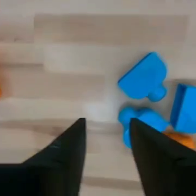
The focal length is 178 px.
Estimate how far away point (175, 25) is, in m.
0.245
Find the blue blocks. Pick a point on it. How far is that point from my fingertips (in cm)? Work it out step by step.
Where the fingertips would meet: at (112, 127), depth ≈ 10.9 cm
Blue blocks: at (143, 76), depth ≈ 23.5 cm
Ahead = object depth - fingertip depth = 23.5 - 10.9 = 12.6 cm
Right of the fingertips ≈ 5.3 cm
Down from the fingertips ≈ -4.5 cm
Straight-line distance = √(ahead² + right² + down²) = √(12.6² + 5.3² + (-4.5)²) = 14.4 cm
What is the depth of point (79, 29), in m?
0.262
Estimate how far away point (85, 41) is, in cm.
26.4
